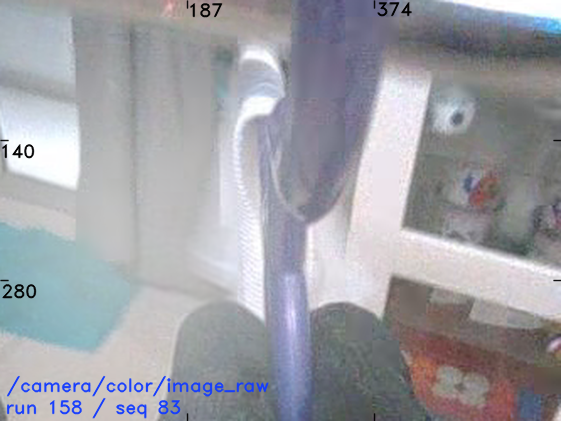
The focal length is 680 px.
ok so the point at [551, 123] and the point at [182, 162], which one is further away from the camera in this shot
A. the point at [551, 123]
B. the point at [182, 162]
B.
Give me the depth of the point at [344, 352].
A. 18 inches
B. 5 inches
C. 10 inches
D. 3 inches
D.
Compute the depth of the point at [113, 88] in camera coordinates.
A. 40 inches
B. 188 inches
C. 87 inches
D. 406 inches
A.
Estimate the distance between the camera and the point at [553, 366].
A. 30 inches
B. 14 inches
A.
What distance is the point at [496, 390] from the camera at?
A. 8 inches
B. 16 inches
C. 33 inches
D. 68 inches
C.
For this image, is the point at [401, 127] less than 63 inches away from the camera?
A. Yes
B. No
A.
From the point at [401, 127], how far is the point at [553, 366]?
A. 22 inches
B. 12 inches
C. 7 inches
B.
